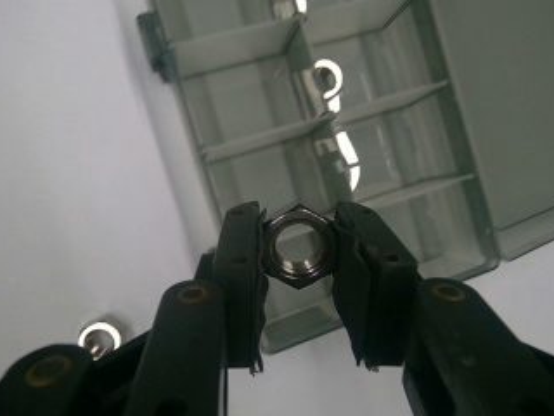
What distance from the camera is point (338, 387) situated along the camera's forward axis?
22.2 cm

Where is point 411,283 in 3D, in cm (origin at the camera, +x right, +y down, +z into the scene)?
(2.6, 1.5, 7.4)

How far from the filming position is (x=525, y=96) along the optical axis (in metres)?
0.239

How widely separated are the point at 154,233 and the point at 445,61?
0.565 feet

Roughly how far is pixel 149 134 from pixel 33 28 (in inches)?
3.11

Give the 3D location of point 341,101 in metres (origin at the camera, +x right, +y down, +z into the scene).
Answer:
(0.037, -0.062, 0.219)

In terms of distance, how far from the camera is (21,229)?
0.188m

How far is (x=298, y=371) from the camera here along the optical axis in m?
0.217

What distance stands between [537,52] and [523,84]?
22mm

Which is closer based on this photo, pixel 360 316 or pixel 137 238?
pixel 360 316

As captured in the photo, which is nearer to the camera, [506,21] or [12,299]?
[12,299]

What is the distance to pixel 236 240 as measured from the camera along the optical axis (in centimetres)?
8.3

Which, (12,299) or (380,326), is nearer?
(380,326)

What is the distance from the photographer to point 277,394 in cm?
21.5

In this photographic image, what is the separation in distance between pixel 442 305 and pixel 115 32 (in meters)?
0.207

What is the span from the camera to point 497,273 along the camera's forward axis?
0.790 feet

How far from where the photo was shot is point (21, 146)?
0.188 m
